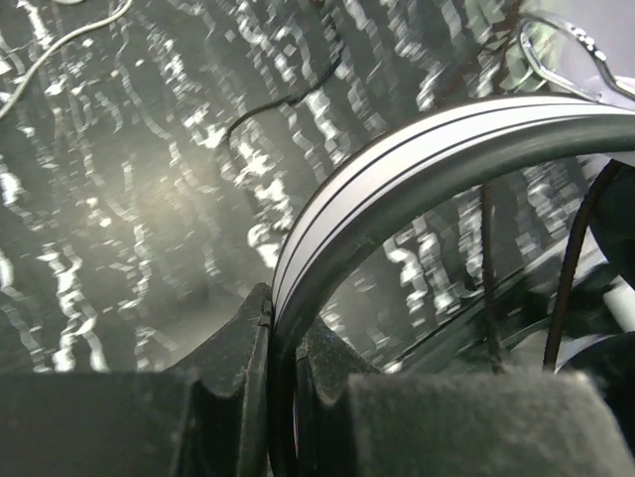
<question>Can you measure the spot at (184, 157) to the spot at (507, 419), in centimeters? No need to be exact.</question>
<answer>~43 cm</answer>
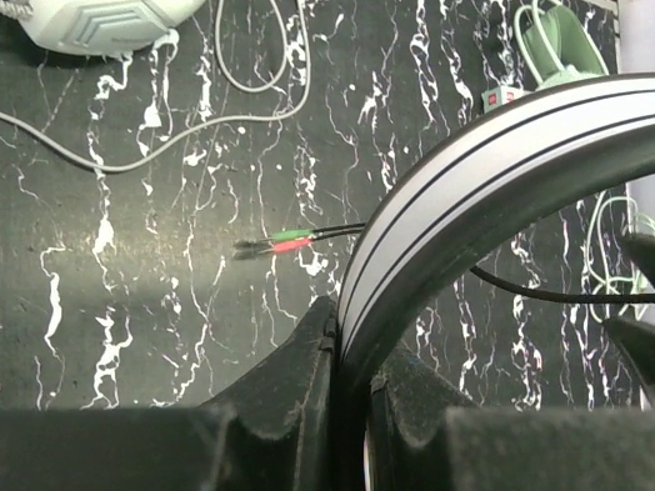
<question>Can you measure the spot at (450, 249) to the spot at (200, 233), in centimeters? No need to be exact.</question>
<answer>~42 cm</answer>
